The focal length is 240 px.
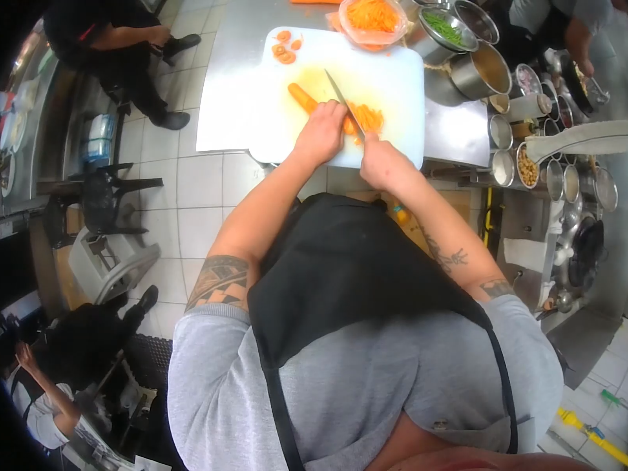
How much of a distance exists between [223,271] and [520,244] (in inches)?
54.76

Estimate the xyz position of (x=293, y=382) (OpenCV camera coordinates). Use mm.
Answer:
(-18, 109, 156)

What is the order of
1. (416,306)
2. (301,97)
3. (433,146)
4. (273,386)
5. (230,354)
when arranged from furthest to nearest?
(433,146), (301,97), (416,306), (230,354), (273,386)

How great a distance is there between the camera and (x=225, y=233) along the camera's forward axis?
30.8 centimetres

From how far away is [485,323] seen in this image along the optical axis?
7.31 inches

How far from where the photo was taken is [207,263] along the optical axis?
0.925ft

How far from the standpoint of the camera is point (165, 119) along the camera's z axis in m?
1.16

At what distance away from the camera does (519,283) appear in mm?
1003

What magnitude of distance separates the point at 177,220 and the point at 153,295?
506 millimetres

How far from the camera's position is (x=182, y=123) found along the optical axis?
3.830ft

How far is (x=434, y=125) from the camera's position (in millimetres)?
529

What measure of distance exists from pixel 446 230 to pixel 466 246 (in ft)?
0.14

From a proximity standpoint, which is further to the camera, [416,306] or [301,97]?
[301,97]

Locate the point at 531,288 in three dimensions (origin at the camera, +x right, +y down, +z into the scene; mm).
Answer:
(1163, 303, 888)

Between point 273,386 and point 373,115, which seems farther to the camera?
point 373,115

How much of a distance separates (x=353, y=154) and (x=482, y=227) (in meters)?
1.45

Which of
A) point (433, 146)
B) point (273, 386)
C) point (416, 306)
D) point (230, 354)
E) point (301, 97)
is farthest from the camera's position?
point (433, 146)

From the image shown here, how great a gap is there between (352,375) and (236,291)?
0.515 feet

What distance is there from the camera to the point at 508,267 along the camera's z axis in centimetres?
102.9

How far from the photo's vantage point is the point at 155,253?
118.7 centimetres

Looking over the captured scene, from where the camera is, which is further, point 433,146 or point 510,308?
point 433,146

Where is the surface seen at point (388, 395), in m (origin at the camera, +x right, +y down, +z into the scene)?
(0.051, 0.118, 0.143)

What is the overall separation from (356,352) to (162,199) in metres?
1.45
